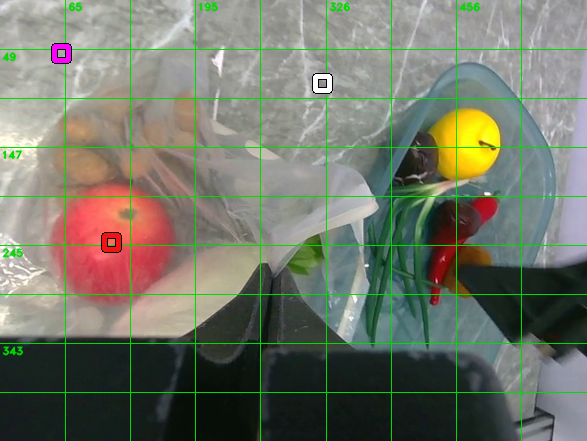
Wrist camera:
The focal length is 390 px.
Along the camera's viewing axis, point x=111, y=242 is 23.8 centimeters out.
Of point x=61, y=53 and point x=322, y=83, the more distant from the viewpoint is point x=322, y=83.
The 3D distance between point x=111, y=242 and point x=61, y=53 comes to 15.8 centimeters.
